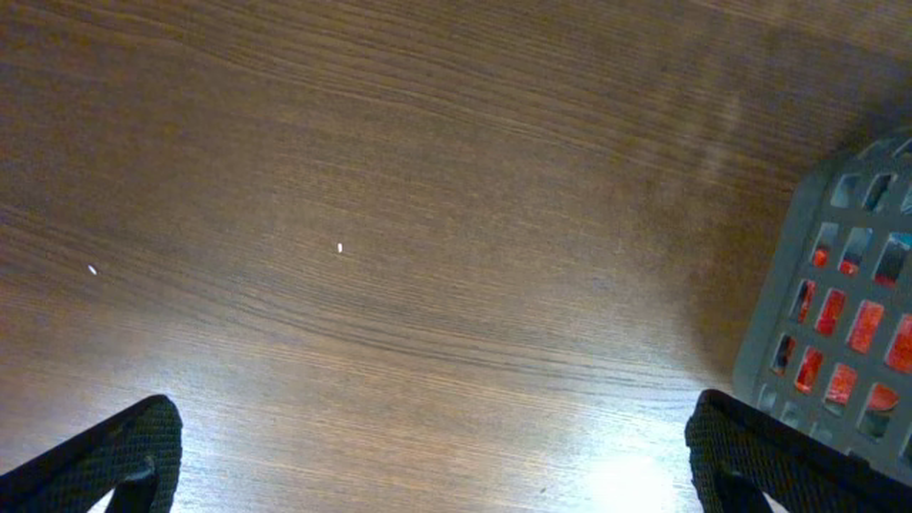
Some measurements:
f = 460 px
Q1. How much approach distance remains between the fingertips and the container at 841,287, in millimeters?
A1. It's 163 millimeters.

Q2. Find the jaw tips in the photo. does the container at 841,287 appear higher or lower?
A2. In the photo, the container at 841,287 appears higher than the jaw tips.

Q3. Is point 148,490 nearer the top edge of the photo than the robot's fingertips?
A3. No.

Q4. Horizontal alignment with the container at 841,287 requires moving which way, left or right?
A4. Easy: right.

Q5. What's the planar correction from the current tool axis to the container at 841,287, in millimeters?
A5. It's 224 millimeters to the right and 61 millimeters down.

